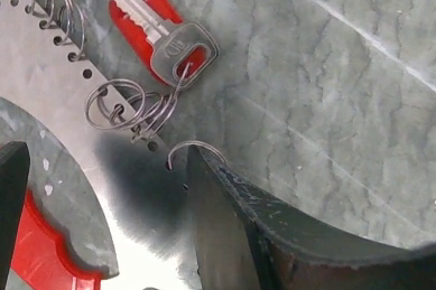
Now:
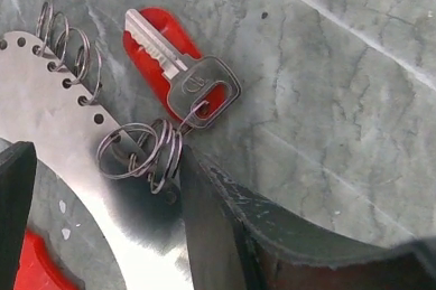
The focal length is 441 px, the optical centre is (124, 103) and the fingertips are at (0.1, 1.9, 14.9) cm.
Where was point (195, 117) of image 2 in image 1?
[176, 77]
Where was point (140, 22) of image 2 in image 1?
out of view
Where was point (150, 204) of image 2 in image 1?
[135, 156]
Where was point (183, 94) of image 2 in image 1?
[165, 57]
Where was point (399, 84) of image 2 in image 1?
[357, 50]
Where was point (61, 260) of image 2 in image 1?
[47, 210]
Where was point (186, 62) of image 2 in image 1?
[168, 27]
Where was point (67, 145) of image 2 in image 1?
[56, 98]
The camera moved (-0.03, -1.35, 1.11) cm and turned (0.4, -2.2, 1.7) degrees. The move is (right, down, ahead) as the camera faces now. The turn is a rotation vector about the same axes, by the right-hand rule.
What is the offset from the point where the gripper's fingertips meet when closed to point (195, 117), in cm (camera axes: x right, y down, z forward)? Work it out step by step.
Same point in image 1: (176, 77)
Lens distortion: small
Corrected for the turn = (176, 77) rotated by (-0.4, 2.2, -1.7) degrees = (192, 78)
Parallax in y = 78 − 117 = -39 px
Pixels from centre = 78 − 103 = -25 px
Depth = (focal length × move down − pixels from centre × move ahead) ÷ parallax = (441 × (-1.35) − (-25) × 1.11) ÷ (-39) = (-595.35 − (-27.75)) ÷ (-39) = -567.6 ÷ (-39) = 14.6 cm
Right of the camera = (x − centre x) × depth ÷ focal length = (195 − 124) × 14.6 ÷ 441 = 2.4 cm
Down from the camera = (y − centre y) × depth ÷ focal length = (117 − 103) × 14.6 ÷ 441 = 0.5 cm
Offset = (right, down, depth) − fingertips = (2.4, 0.5, 14.6) − (0.1, 1.9, 14.9) = (2.3, -1.4, -0.3) cm
Between the fingers? maybe
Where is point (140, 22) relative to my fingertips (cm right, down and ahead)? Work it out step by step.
Same point in image 1: out of view, so can't triangulate
Estimated depth ≈ 16.5 cm
Right of the camera = (x − centre x) × depth ÷ focal length = (140 − 124) × 16.5 ÷ 441 = 0.6 cm
Down from the camera = (y − centre y) × depth ÷ focal length = (22 − 103) × 16.5 ÷ 441 = -3.0 cm
Offset = (right, down, depth) − fingertips = (0.6, -3.0, 16.5) − (0.1, 1.9, 14.9) = (0.5, -4.9, 1.6) cm
Between the fingers? no
